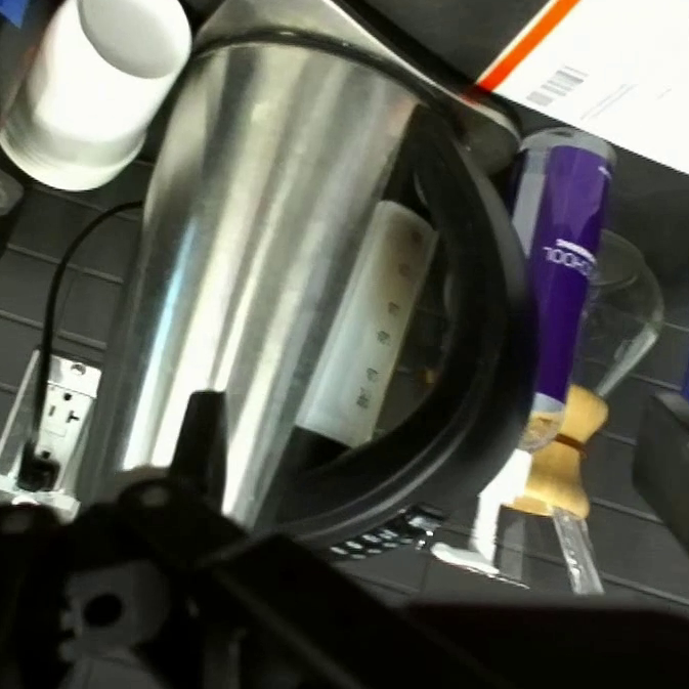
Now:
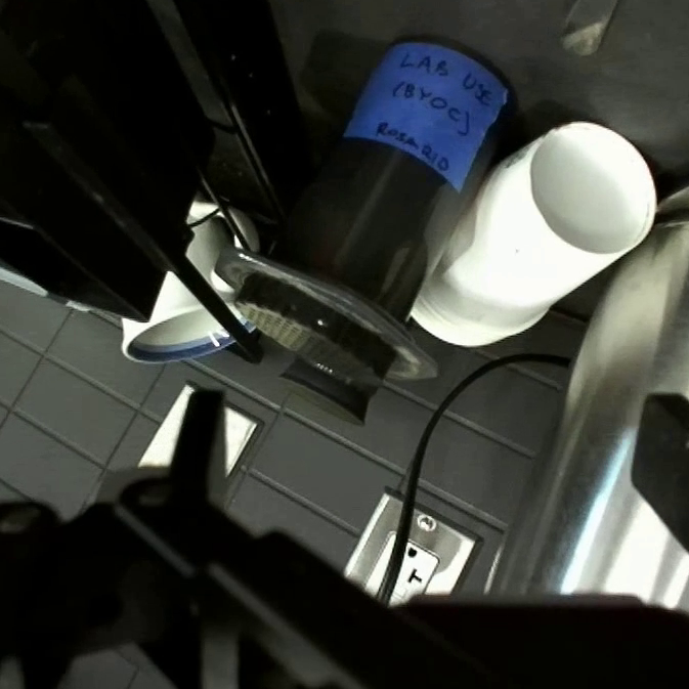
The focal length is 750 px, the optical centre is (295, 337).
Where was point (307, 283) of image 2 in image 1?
out of view
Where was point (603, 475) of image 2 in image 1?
[173, 262]
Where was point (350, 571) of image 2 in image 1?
[12, 424]
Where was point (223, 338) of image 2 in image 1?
out of view
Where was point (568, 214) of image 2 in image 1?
[121, 48]
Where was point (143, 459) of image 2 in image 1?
out of view
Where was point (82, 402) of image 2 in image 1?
out of view
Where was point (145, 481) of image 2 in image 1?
on the gripper
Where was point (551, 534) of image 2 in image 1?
[140, 318]
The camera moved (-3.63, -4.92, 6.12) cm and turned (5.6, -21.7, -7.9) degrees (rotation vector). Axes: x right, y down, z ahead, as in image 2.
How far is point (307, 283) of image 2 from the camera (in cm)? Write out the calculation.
In image 1: out of view, so can't triangulate
Depth ≈ 25.5 cm
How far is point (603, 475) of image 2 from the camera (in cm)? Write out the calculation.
In image 1: (173, 262)
Lens distortion: small
Without the rotation = (173, 262) rotated by (-5.6, 21.7, 7.9) degrees = (466, 339)
Disparity in x = 466 − 603 = -137 px
Pixels from centre = 466 − 295 = 171 px
Depth = (focal length × move right − pixels from centre × move ahead) ÷ disparity = (750 × (-3.63) − 171 × 6.12) ÷ (-137) = (-2722.5 − 1046.52) ÷ (-137) = -3769.02 ÷ (-137) = 27.5 cm
